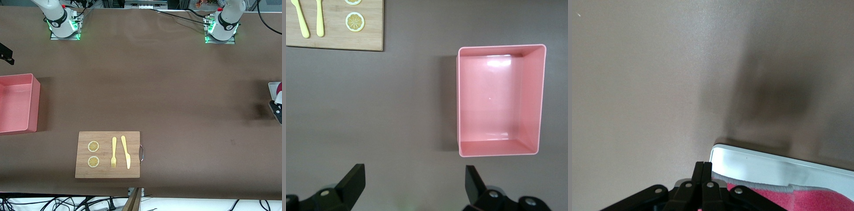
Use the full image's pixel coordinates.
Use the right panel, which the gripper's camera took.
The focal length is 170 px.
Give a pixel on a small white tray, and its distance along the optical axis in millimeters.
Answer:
(779, 169), 241 millimeters

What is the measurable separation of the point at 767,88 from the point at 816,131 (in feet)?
0.282

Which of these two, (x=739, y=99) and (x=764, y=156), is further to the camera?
(x=764, y=156)

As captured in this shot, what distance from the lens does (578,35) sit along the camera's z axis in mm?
204

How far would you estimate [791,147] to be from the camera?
0.228m

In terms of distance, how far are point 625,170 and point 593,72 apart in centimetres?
16.4

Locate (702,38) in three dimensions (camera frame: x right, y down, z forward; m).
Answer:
(-0.013, -0.076, 0.188)

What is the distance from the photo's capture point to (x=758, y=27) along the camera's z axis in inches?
6.96

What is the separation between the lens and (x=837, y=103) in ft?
0.648

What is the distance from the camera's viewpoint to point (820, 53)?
0.588 ft

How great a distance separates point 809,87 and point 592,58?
0.876ft

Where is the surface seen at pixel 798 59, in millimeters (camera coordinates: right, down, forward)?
(92, -53, 184)

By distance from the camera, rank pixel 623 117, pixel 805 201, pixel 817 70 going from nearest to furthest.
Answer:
pixel 805 201 < pixel 817 70 < pixel 623 117

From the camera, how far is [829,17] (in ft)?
0.545

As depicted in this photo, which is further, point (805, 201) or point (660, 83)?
point (660, 83)

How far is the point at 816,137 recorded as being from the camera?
218mm

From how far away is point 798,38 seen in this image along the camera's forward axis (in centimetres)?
17.6

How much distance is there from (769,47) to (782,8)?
3.8 cm
